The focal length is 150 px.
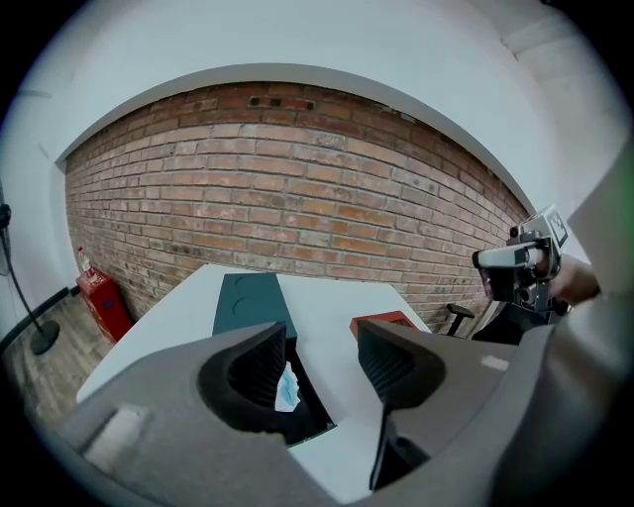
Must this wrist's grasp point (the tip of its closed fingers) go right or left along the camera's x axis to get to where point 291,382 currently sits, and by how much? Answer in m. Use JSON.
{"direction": "left", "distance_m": 0.050}

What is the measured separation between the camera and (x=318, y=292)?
501mm

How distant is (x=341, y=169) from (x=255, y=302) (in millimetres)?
479

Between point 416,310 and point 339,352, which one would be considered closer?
point 339,352

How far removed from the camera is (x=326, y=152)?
44.8cm

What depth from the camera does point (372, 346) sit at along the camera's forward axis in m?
0.071

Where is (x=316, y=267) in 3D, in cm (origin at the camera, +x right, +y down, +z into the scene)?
(-0.9, 6.4, 58.0)

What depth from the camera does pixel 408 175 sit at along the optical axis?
19.20 inches

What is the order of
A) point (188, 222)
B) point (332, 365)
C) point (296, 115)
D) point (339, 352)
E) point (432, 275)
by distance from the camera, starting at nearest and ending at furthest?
point (332, 365)
point (339, 352)
point (296, 115)
point (188, 222)
point (432, 275)

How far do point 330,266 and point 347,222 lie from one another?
0.605 feet

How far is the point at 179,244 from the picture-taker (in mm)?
501

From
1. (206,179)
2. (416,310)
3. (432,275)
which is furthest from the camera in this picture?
(416,310)

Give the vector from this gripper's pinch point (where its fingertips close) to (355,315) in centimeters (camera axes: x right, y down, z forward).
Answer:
(10.0, 13.6, 30.6)

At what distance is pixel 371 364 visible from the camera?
0.069 metres

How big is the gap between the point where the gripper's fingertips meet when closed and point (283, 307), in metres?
0.231

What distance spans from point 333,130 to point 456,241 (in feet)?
2.496

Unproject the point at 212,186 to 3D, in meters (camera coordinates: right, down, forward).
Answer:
(-0.383, -0.235, 0.447)

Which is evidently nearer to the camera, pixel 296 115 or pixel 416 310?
pixel 296 115

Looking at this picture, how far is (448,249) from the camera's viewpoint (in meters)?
0.610

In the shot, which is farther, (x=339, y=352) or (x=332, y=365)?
(x=339, y=352)

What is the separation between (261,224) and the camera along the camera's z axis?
0.509m

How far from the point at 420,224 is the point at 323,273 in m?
0.461

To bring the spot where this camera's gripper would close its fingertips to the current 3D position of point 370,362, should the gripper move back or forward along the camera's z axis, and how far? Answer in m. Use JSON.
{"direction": "back", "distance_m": 0.040}

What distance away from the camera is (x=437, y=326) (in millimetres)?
807

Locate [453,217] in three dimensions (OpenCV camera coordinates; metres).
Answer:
(0.635, -0.162, 0.556)

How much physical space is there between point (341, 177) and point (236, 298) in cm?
47.9

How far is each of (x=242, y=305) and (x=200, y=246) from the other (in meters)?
0.408
